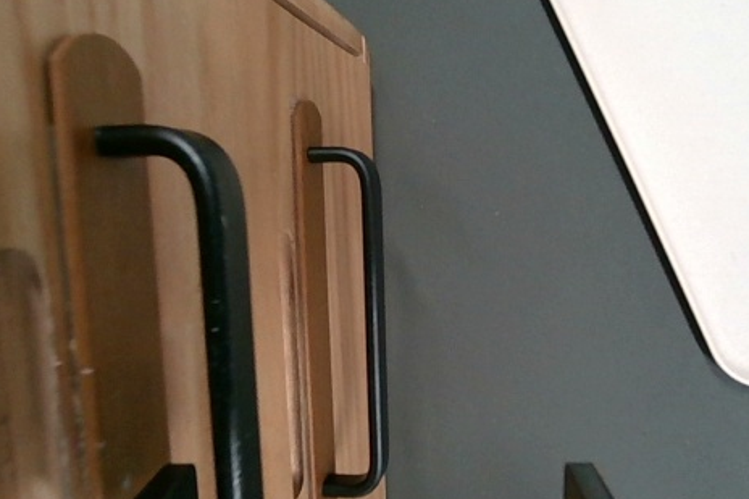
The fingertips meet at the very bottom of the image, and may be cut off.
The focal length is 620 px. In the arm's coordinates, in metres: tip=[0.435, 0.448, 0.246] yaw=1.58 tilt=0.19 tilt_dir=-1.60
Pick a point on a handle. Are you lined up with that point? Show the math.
Handle: pixel (209, 171)
Spot straight below the gripper: (477, 293)
Error right in the picture: about -0.032 m
Error up in the picture: about 0.075 m
Picture right, in the arm's axes = (cos(yaw), sin(yaw)) = (cos(1.58), sin(1.58)) = (-0.009, 1.000)
Picture up, in the arm's axes = (-sin(yaw), cos(yaw)) = (-1.000, -0.009)
Move = error right * picture right + error up * picture up = -0.032 * (-0.009, 1.000) + 0.075 * (-1.000, -0.009) = (-0.075, -0.033) m
Goal = tip + move = (0.435, 0.448) + (-0.075, -0.033) = (0.360, 0.415) m
Length of the move = sqrt((-0.075)^2 + (-0.033)^2) = 0.082 m
Lined up (within 0.02 m)? 0.082 >= 0.02, so no
